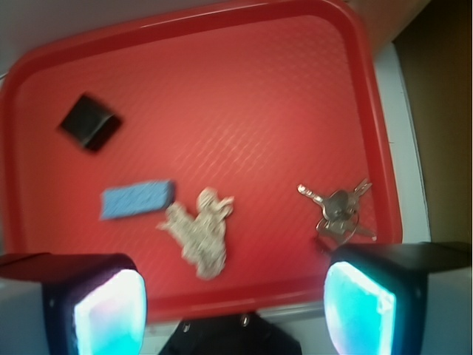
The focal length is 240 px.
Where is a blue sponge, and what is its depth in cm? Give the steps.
Position in the image: (143, 197)
Opposite edges: (103, 205), (174, 192)
Apparent size = √((174 − 103)² + (205 − 192)²) = 72 px
Actual size ≈ 7.1 cm
Depth = focal length × actual size ÷ apparent size = 240 × 7.1 ÷ 72 = 23.7 cm
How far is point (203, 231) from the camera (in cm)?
22.1
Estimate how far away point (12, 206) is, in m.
0.253
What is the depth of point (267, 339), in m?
0.223
